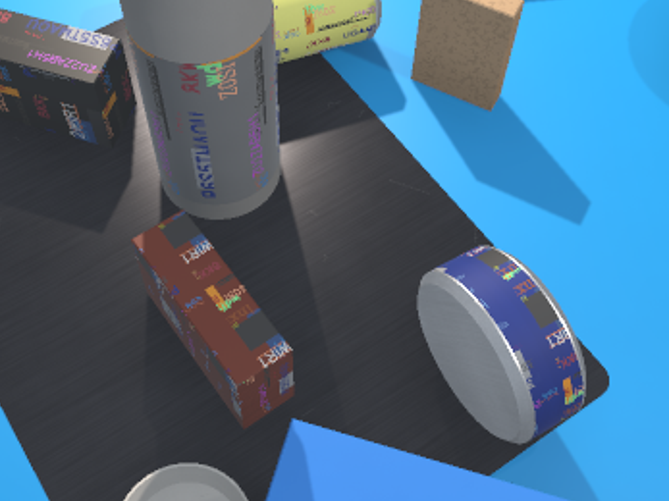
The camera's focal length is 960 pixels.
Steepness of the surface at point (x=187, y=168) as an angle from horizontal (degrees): 90°
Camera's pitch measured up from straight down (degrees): 30°
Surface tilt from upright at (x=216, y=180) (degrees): 0°
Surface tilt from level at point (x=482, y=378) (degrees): 90°
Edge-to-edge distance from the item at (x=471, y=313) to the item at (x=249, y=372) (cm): 6.7 cm
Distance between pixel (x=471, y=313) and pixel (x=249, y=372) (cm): 9.8 cm
